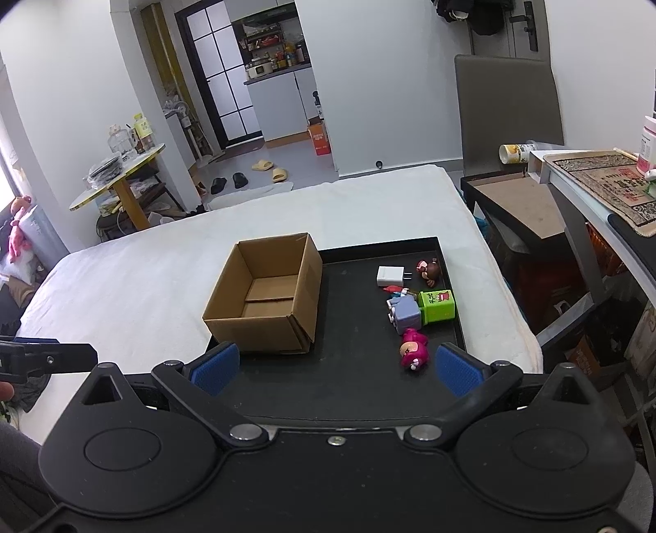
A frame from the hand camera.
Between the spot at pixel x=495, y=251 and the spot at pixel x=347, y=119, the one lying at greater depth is the spot at pixel x=347, y=119.
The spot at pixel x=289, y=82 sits 7.9 feet from the camera.
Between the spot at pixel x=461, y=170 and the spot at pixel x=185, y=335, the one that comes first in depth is the spot at pixel x=185, y=335.
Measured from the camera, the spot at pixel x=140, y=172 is 5.3 feet away.
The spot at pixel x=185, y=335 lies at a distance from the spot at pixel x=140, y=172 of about 5.3 feet.
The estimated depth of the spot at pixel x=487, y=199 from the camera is 2.1 feet.
